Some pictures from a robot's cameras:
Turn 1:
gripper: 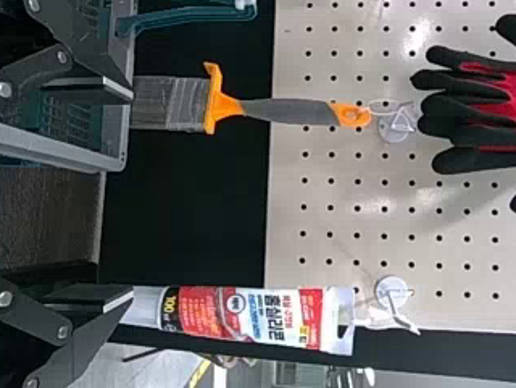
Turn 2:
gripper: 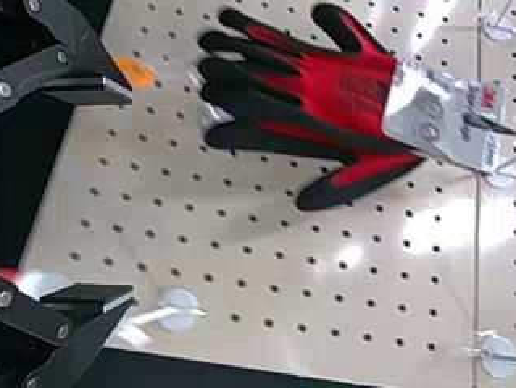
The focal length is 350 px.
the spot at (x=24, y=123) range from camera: 0.35 metres.
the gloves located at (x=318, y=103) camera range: 0.24 metres.
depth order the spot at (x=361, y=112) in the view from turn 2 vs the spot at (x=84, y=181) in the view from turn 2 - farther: The spot at (x=84, y=181) in the view from turn 2.
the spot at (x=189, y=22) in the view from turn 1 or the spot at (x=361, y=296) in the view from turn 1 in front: The spot at (x=361, y=296) in the view from turn 1.
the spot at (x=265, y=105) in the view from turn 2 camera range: 0.23 metres.
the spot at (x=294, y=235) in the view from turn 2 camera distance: 0.32 metres.
